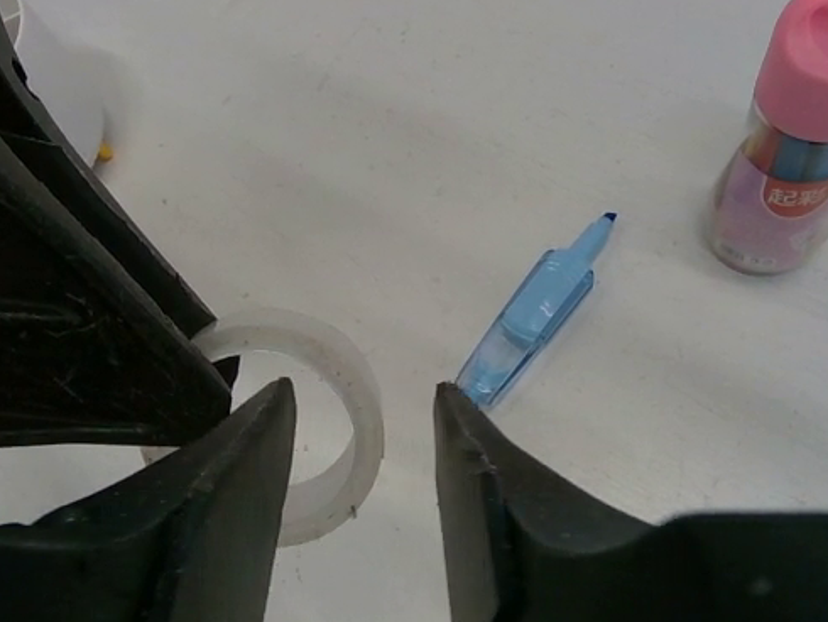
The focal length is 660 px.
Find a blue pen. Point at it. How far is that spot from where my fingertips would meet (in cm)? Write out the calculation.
Where the fingertips would meet: pixel (362, 399), depth ~ 14.9 cm
Blue pen: pixel (556, 283), depth ~ 30.3 cm
Forward = object depth - fingertip depth = 30.3 - 14.9 = 15.4 cm
Right of the fingertips ~ 8.2 cm
Down from the fingertips ~ -3.6 cm
Straight-line distance = sqrt(forward**2 + right**2 + down**2) = sqrt(15.4**2 + 8.2**2 + (-3.6)**2) = 17.8 cm
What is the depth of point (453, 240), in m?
0.341
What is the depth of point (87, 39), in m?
0.494
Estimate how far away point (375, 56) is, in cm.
41.2
